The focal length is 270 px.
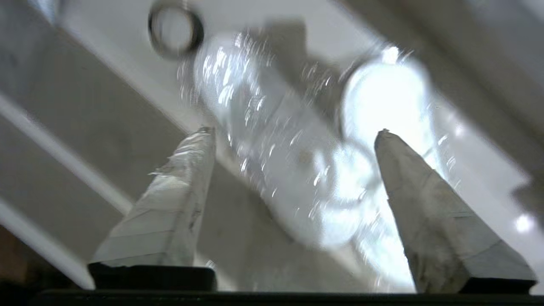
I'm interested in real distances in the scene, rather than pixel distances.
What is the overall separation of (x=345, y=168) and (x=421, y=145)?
85 mm

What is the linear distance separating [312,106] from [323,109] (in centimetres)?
1.2

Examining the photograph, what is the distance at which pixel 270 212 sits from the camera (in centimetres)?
36.5

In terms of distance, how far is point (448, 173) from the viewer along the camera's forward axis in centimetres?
29.7

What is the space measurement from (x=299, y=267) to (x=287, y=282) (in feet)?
0.097

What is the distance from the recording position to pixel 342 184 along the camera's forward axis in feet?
1.087

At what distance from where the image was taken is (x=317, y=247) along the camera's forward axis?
367 mm

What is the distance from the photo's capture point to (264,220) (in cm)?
36.9

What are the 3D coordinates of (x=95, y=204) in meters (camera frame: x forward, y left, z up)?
(0.370, 0.243, -0.068)

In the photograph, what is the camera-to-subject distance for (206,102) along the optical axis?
0.335 meters

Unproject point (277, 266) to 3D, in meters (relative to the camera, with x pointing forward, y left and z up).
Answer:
(0.380, -0.005, -0.156)

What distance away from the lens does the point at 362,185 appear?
326 mm

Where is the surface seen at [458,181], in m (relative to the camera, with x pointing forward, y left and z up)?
(0.298, -0.203, -0.029)

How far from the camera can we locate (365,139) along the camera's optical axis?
0.308 m

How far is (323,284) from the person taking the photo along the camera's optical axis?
0.378 meters

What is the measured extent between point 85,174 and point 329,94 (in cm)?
33.7
